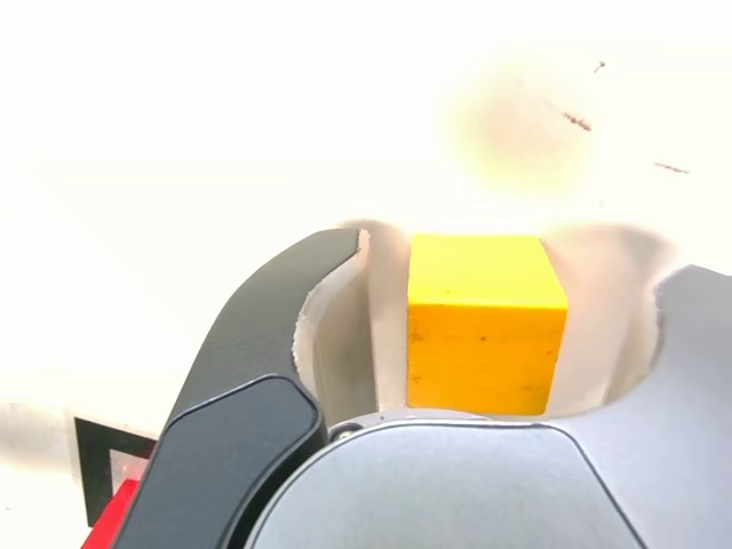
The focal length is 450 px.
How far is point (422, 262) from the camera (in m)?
0.125
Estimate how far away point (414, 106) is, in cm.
12.9
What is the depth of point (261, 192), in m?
0.150
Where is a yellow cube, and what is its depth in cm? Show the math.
Pixel: (486, 315)
Edge pixels: (409, 323), (563, 326)
Span in the image = √((563 − 409)² + (326 − 323)²) = 154 px
Actual span ≈ 3.7 cm
Depth = focal length × actual span ÷ span in the image = 450 × 3.7 ÷ 154 = 10.8 cm
